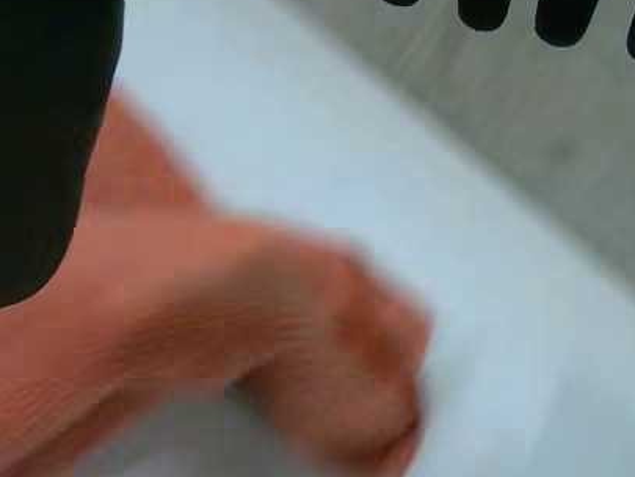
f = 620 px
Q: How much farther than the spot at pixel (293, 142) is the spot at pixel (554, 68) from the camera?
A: Roughly 11.1 cm.
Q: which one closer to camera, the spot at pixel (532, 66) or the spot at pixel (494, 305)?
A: The nearer one is the spot at pixel (494, 305).
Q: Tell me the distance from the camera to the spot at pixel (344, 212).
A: I'd say 46.7 cm.
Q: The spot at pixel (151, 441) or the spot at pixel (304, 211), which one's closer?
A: Going with the spot at pixel (151, 441).
